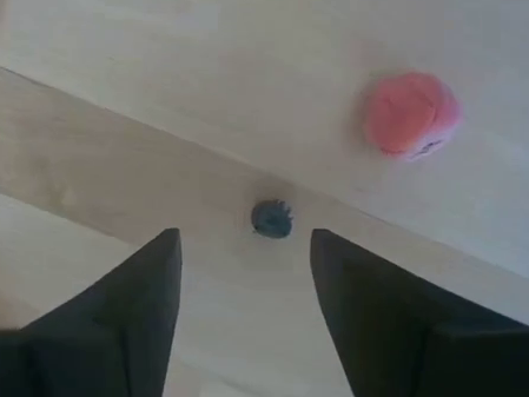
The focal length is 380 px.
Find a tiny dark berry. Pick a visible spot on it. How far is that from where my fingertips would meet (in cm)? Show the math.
Where the fingertips would meet: pixel (255, 250), depth: about 10.9 cm
Tiny dark berry: pixel (271, 218), depth: about 15.1 cm
Ahead = object depth - fingertip depth = 15.1 - 10.9 = 4.2 cm
Right of the fingertips: about 1.0 cm
Down from the fingertips: about -0.6 cm
Distance = sqrt(ahead^2 + right^2 + down^2) = sqrt(4.2^2 + 1.0^2 + (-0.6)^2) = 4.4 cm
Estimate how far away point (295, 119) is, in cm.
14.6
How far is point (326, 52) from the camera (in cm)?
14.0
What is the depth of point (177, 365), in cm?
17.1
